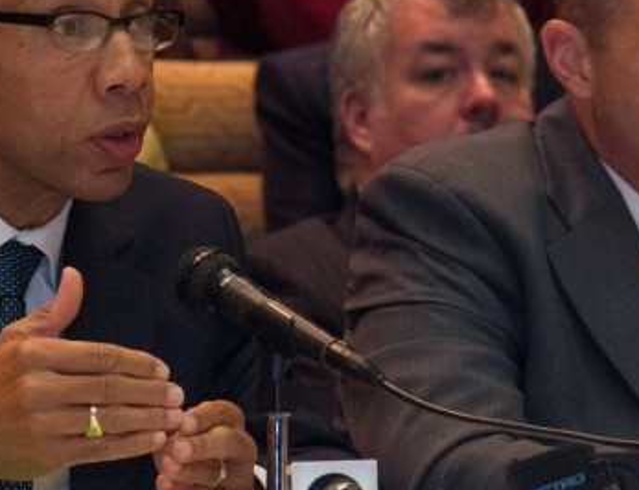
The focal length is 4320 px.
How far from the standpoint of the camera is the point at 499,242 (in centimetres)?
529

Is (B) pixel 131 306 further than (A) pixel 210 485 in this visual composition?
Yes

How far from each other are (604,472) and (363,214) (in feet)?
5.44

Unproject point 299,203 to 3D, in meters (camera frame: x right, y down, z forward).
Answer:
(-0.04, -0.08, 8.25)

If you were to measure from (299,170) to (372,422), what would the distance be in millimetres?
3270

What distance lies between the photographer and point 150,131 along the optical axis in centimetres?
805

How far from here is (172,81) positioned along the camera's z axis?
8891 mm

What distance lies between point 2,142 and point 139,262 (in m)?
0.29

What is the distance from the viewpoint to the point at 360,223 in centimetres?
555

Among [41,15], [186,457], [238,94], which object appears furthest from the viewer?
[238,94]

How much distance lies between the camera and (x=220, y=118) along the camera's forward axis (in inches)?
356

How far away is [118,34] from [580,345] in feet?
2.26

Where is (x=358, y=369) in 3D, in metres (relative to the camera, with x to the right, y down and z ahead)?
(0.03, 0.11, 3.83)

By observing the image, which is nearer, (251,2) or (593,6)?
(593,6)

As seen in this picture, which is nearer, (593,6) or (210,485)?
(210,485)

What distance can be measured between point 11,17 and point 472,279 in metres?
0.65

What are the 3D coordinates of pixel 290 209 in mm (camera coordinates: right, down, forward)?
(-56, -68, 8228)

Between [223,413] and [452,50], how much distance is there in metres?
3.33

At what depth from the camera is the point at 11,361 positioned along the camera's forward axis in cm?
396

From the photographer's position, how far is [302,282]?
22.5 ft

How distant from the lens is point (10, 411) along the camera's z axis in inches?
156

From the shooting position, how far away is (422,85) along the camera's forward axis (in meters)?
7.60

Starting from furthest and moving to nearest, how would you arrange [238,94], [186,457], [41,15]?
[238,94] → [41,15] → [186,457]
